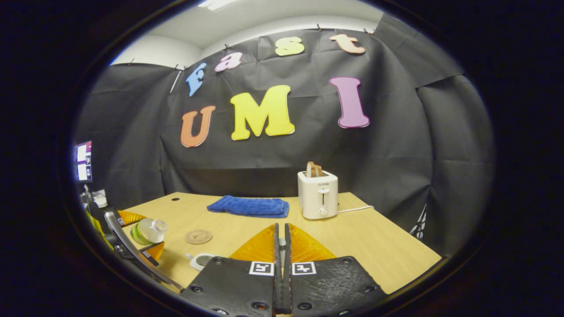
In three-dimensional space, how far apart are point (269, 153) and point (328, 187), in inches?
14.2in
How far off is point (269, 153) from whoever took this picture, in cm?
67.7cm
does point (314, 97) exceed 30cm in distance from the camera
Yes
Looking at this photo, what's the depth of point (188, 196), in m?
0.708m
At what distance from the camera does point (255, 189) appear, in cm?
70.1cm
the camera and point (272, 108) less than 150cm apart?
Yes
